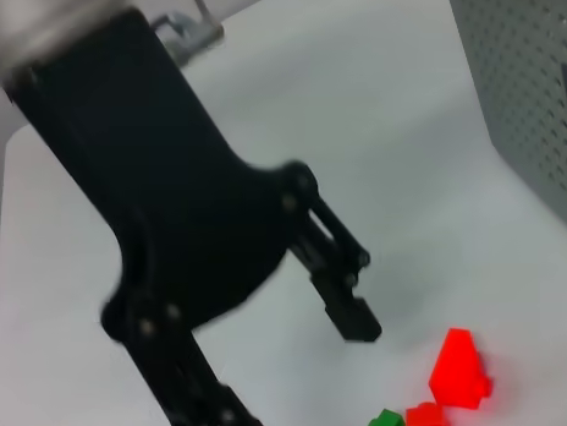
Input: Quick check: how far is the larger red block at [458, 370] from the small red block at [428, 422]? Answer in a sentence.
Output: The distance is about 1.1 inches.
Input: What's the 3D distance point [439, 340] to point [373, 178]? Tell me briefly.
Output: About 5.5 inches.
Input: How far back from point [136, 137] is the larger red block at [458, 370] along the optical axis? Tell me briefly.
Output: By about 3.3 inches.
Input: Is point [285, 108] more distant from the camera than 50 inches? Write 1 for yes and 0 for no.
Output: 0
